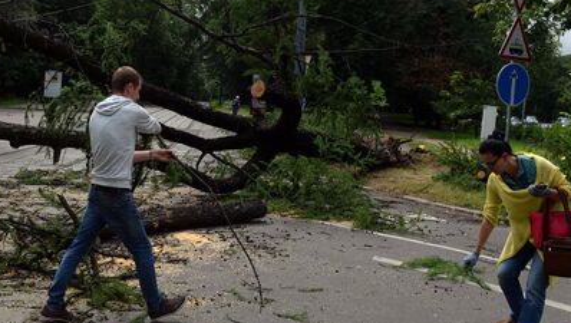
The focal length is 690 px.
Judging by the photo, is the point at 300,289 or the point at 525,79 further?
the point at 525,79

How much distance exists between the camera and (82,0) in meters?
30.9

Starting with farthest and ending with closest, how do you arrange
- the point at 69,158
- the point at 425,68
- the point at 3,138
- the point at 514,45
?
the point at 425,68, the point at 69,158, the point at 514,45, the point at 3,138

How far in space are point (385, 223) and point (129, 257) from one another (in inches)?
152

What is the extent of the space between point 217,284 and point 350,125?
4.70m

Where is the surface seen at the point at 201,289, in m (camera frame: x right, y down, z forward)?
(-0.69, 1.04, 5.61)

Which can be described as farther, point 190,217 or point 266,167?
point 266,167

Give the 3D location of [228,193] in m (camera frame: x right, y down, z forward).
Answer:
(-0.78, 0.43, 9.41)

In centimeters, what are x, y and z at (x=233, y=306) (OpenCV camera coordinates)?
(-40, 109, 521)

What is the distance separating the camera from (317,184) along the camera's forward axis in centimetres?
965

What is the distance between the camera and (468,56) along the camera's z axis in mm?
37771

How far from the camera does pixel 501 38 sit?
13.9 m

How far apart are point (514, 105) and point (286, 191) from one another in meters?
3.36

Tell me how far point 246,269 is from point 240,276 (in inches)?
10.6

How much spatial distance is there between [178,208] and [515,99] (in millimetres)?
4937

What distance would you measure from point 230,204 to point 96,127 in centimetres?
427

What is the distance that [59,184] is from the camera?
10738mm

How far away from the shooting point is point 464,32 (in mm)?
37630

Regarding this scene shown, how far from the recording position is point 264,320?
195 inches

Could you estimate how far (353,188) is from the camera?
31.3 ft

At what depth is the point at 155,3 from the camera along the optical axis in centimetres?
758

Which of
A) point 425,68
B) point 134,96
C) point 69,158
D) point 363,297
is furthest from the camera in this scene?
point 425,68

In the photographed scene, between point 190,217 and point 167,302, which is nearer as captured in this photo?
point 167,302
